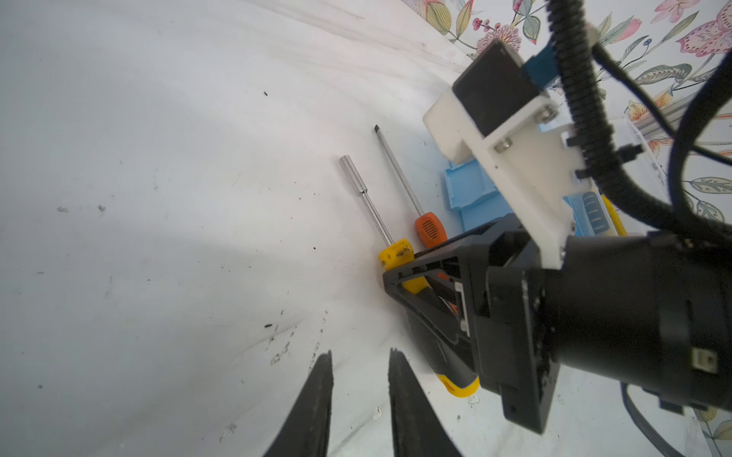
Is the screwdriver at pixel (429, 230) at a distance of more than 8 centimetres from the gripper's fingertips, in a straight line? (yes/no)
yes
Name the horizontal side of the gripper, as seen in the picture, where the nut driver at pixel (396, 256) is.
right
